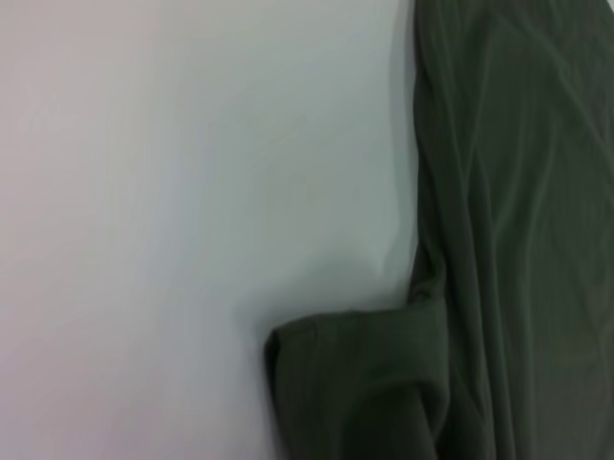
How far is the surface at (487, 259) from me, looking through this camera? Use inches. 10.7 in or so.
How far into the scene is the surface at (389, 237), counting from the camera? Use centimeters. Around 24.8 cm.
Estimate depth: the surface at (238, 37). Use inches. Approximately 8.2 in.
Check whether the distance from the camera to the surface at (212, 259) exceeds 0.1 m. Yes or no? yes
